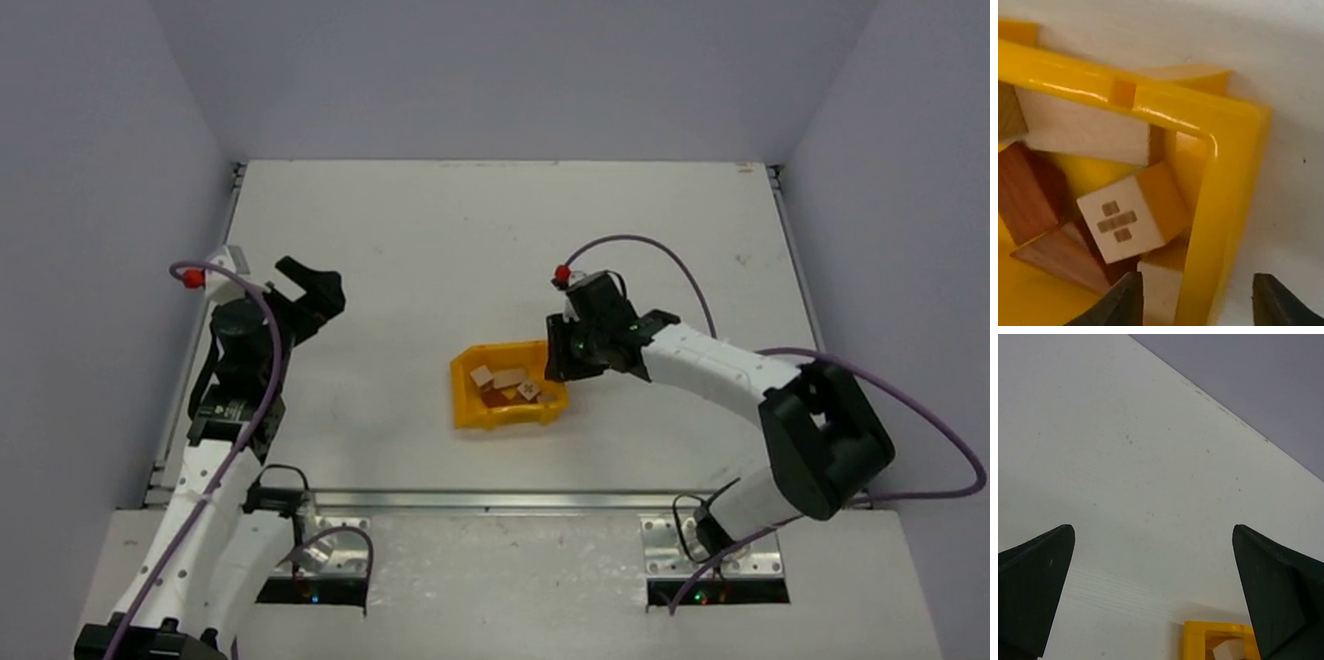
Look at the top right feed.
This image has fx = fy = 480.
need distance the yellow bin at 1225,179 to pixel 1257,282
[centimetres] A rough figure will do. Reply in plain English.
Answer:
Approximately 3 cm.
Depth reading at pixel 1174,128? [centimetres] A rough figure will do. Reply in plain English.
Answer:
Pixel 1174,128 sits about 12 cm away.
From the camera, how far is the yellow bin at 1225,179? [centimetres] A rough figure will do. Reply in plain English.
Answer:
Estimated at 11 cm.
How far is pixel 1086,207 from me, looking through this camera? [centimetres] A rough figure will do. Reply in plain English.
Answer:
Roughly 19 cm.
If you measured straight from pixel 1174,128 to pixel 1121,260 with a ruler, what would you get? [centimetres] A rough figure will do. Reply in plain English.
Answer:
Close to 10 cm.
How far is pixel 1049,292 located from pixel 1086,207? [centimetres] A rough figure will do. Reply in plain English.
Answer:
Around 5 cm, point to point.
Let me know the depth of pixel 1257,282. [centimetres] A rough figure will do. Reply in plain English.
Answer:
Around 13 cm.
